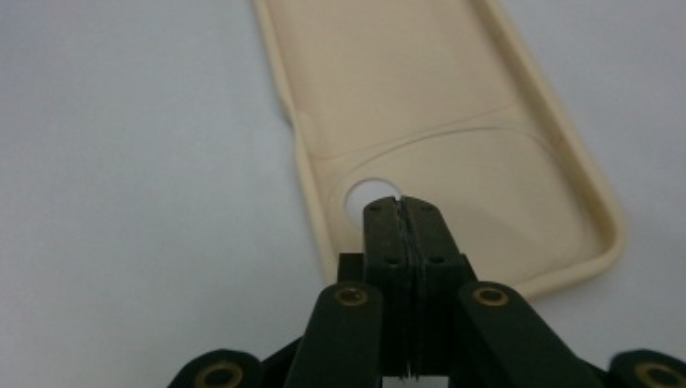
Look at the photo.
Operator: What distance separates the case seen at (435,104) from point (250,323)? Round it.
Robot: Roughly 9 cm in a straight line.
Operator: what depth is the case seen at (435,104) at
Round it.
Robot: About 14 cm.
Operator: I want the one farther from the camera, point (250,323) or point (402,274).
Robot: I think point (250,323).
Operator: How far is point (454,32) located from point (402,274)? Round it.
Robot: About 11 cm, straight-line.
